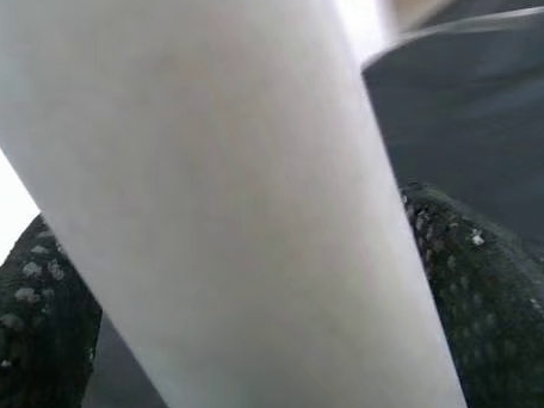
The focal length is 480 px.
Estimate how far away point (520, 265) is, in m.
0.063
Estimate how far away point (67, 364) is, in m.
0.067
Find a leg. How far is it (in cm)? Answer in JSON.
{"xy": [185, 127], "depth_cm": 5.1}
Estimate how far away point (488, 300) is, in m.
0.064
